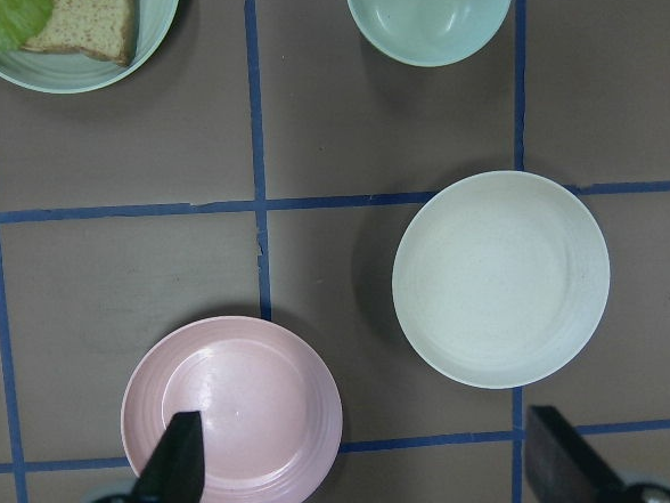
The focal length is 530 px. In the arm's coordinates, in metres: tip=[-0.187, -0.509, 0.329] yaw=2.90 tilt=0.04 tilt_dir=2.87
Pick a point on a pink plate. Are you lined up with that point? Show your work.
Pink plate: at (262, 389)
Where the gripper would land: (317, 253)
Offset right in the picture: about -0.055 m
Offset up in the picture: about -0.132 m
Picture right, in the arm's axes = (cos(yaw), sin(yaw)) = (cos(2.90), sin(2.90)) = (-0.971, 0.239)
Picture up, in the arm's axes = (-sin(yaw), cos(yaw)) = (-0.239, -0.971)
Move = offset right * picture right + offset up * picture up = -0.055 * (-0.971, 0.239) + (-0.132) * (-0.239, -0.971) = (0.085, 0.115) m
Target = tip + move = (-0.187, -0.509) + (0.085, 0.115) = (-0.102, -0.394) m
Distance to move = sqrt(0.085^2 + 0.115^2) = 0.143 m
Lined up (within 0.02 m)? 0.143 >= 0.02, so no
